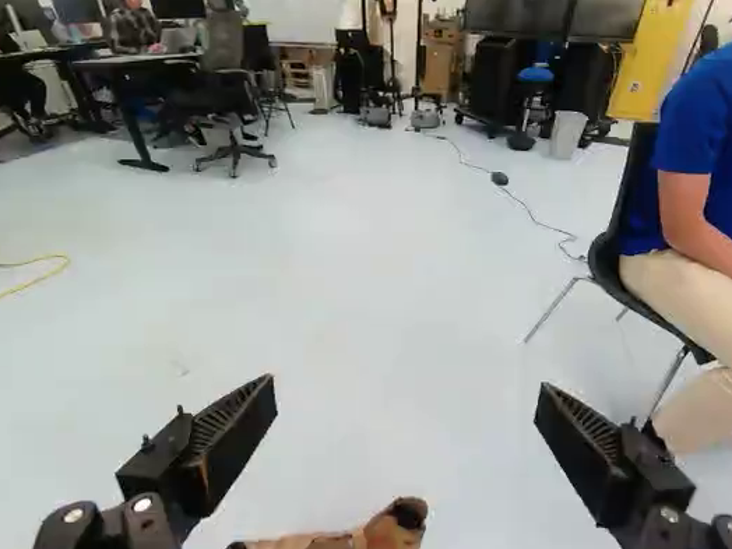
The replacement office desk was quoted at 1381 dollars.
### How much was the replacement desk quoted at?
The replacement desk was quoted at 1381 dollars.

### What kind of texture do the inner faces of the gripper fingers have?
Ridged, with parallel grooves

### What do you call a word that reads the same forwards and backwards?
A word that reads the same in both directions is called a palindrome.

### From the camera, how far is the black chair located at (609, 260)?
Around 0.92 metres

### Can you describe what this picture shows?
A robot gripper's two black fingers point into a workshop-like room with a pale floor, desks, chairs, equipment and a few people, one of them seated close by on the right.

